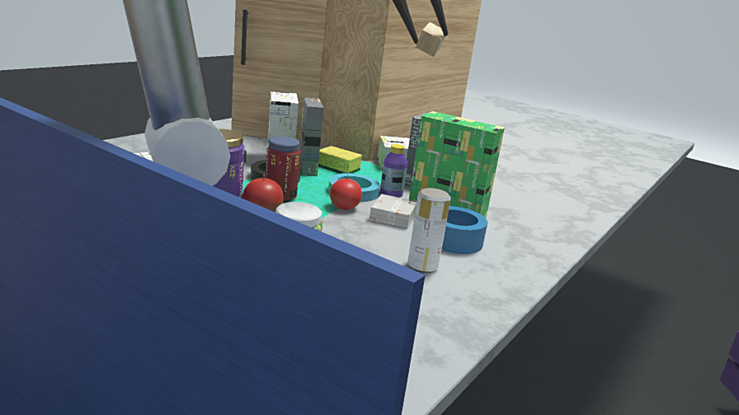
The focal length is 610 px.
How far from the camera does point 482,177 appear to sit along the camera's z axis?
120.4cm

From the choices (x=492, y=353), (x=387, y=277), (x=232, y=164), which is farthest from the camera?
(x=232, y=164)

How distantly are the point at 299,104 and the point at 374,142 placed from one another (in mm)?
228

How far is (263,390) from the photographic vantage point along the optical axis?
69.2 cm

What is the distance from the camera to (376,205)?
119.8 centimetres

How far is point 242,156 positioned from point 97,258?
35.2cm

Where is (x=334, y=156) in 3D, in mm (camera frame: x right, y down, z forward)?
(-82, -118, 1433)

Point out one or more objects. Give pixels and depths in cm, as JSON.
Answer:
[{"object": "can", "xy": [428, 230], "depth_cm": 98.9}, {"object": "box", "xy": [310, 136], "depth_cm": 136.0}, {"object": "jar", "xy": [284, 165], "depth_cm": 119.9}]

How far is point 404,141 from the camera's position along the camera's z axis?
153.2cm

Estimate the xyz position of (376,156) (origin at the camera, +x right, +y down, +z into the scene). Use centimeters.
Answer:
(1.8, -13.0, 157.2)

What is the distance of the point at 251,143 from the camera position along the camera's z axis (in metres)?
1.576

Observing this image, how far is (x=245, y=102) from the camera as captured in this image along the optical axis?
159.6 centimetres

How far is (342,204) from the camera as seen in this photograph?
3.963 ft

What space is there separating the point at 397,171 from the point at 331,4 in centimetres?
49.2

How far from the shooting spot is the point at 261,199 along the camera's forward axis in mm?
1115

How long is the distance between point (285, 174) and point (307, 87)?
1.477 feet

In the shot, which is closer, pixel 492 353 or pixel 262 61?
pixel 492 353

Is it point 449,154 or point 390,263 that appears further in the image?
point 449,154
